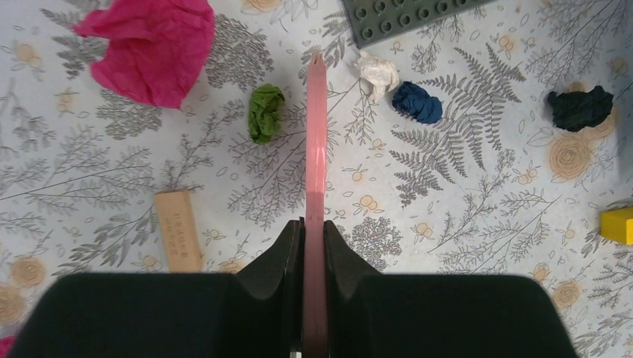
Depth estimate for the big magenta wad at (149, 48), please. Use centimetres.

24.0

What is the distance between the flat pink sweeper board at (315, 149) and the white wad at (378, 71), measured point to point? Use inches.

6.2

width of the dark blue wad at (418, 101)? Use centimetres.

2.3

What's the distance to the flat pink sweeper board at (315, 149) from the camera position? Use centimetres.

12.6

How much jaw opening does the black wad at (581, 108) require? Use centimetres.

3.2

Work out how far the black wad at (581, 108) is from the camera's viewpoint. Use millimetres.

272

